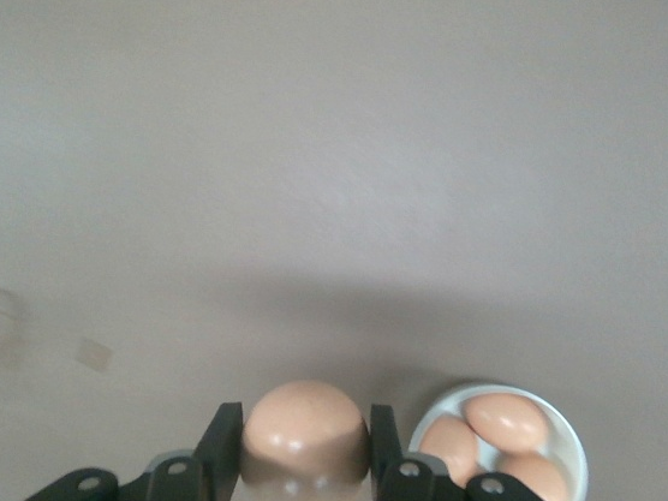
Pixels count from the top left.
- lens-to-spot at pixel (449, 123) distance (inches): 14
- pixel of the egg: (304, 449)
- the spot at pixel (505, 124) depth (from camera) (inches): 14
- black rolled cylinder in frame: No.
